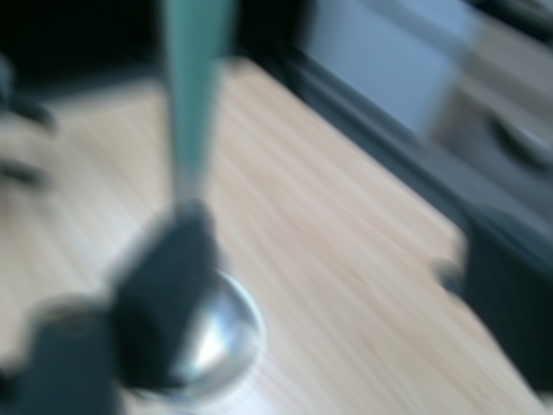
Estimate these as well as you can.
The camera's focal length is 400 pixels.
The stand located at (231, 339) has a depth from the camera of 40.1cm.
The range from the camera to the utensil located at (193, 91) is 19.0cm.
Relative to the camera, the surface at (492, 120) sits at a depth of 196.1cm.
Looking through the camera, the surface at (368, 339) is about 42.3cm away.
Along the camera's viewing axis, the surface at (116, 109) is 62.1cm out.
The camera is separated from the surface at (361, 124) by 176.9cm.
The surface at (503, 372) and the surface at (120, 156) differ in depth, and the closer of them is the surface at (503, 372).
